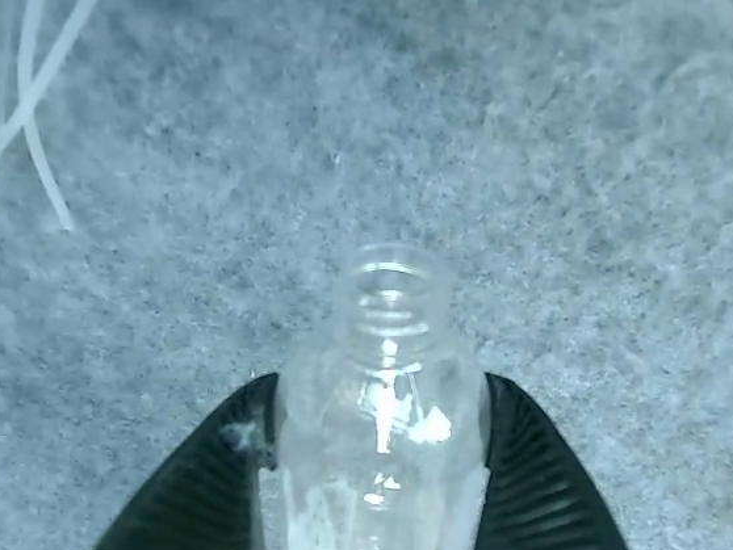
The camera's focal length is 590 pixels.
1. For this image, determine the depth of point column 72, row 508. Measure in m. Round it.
About 0.21 metres
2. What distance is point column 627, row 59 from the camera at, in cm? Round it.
About 15 centimetres
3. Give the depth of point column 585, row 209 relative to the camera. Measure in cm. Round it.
About 16 centimetres
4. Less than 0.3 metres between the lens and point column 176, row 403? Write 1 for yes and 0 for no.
1
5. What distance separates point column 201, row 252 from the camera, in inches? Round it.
About 7 inches
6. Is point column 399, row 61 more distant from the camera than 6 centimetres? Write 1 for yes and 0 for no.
1
